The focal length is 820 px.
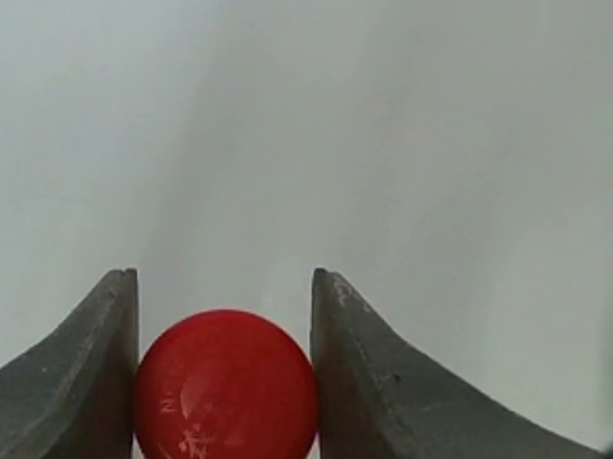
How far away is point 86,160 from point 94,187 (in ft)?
0.105

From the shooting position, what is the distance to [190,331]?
0.140 m

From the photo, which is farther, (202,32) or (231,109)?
(202,32)

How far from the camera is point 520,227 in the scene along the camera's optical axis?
18.98 inches

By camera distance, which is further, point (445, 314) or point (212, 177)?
point (212, 177)

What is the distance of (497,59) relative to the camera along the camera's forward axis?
1.825ft

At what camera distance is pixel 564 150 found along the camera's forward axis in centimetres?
50.1

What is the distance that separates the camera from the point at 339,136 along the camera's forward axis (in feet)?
1.852

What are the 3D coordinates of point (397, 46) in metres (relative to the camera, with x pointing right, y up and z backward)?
(0.065, 0.133, -0.592)

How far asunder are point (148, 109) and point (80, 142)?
64 mm

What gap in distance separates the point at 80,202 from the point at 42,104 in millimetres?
133

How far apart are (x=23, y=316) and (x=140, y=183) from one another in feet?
0.421

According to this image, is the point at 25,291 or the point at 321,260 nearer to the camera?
the point at 321,260

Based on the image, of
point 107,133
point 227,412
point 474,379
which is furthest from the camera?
point 107,133

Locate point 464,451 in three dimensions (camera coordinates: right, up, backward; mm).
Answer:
(14, -20, -74)

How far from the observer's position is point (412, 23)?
0.599 meters

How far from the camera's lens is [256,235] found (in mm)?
541

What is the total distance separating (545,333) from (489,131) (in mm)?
143

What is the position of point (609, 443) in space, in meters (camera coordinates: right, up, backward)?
(0.144, -0.102, -0.406)

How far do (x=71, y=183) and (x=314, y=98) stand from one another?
20.3cm

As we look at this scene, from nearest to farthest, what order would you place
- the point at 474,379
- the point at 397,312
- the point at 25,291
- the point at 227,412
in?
the point at 227,412 → the point at 474,379 → the point at 397,312 → the point at 25,291

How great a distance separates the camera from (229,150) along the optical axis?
0.591 m

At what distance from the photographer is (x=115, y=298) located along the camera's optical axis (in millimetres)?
127
